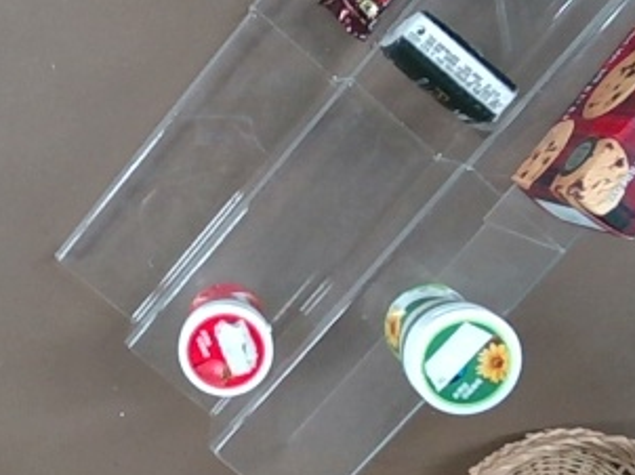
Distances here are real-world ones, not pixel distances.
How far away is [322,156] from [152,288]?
0.527 feet

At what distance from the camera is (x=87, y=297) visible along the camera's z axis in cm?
61.9

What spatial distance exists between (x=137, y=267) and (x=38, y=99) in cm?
14.4

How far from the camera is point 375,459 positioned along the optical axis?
0.654m

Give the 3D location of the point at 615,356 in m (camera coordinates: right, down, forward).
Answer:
(0.219, 0.090, 0.658)

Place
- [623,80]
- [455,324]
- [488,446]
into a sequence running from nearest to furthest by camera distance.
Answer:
[455,324]
[623,80]
[488,446]

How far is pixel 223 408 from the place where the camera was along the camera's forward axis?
621 millimetres

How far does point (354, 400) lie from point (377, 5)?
278mm

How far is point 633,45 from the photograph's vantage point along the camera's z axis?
49.2 cm

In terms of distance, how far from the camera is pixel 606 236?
2.073 ft

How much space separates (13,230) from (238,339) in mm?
263

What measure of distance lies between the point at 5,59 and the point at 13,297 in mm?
177

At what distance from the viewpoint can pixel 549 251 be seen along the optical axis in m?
0.489

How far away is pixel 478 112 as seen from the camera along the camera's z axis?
48.4cm

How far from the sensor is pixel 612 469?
65.1 centimetres

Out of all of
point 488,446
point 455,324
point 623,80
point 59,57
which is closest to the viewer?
point 455,324

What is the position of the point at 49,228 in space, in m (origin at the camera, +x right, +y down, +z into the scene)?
(-0.200, -0.008, 0.607)

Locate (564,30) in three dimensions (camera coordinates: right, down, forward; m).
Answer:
(0.167, -0.142, 0.613)

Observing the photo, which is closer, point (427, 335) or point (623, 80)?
point (427, 335)

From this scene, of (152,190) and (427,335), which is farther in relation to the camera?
(152,190)

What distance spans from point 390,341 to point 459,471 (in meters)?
0.235

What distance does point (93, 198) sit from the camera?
0.608 meters

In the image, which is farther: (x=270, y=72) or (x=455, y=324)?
(x=270, y=72)
